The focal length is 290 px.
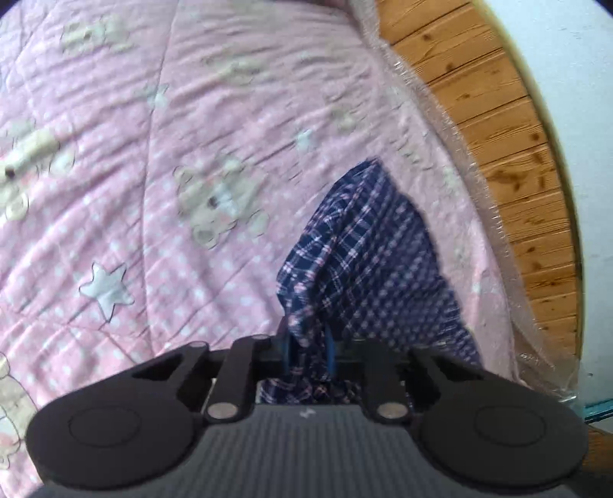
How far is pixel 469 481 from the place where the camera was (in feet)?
0.113

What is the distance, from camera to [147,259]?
13.1 centimetres

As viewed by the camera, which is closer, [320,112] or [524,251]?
[320,112]

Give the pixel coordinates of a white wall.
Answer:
(582, 115)

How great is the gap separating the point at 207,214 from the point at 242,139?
0.213 ft

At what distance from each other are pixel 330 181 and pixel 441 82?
33.7 cm

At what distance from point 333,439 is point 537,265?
643 mm

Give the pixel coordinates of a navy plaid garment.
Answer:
[368,261]

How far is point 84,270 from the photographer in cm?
10.8

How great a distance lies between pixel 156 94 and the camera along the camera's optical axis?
14.3 cm

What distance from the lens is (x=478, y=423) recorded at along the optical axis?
0.159ft

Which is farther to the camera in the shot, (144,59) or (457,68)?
(457,68)

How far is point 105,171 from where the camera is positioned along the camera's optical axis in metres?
0.120

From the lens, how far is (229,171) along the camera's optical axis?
17.2 cm

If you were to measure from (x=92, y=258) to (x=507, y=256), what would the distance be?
2.102 feet

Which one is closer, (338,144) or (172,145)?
(172,145)

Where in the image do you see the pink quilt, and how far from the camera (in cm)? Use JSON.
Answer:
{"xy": [192, 115], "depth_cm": 15.9}

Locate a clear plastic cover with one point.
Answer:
(494,245)

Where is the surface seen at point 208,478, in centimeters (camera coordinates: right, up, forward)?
(-1.8, -3.9, 3.8)

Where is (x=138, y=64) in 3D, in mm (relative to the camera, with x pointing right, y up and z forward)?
(-116, 136, 134)

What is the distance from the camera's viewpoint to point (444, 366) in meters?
0.081
